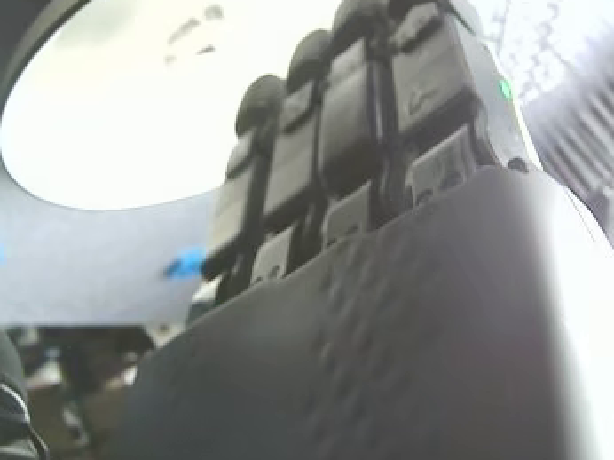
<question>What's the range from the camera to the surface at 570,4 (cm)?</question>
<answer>about 38.6 cm</answer>
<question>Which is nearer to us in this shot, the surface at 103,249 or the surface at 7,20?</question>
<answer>the surface at 7,20</answer>
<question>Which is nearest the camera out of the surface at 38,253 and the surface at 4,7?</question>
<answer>the surface at 4,7</answer>
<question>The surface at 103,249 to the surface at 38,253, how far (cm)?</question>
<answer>about 5.4 cm</answer>
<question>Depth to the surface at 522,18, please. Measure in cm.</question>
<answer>about 37.2 cm</answer>
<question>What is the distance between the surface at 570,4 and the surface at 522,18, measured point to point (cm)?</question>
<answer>about 4.1 cm</answer>
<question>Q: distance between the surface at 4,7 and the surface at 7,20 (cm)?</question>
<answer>about 0.6 cm</answer>
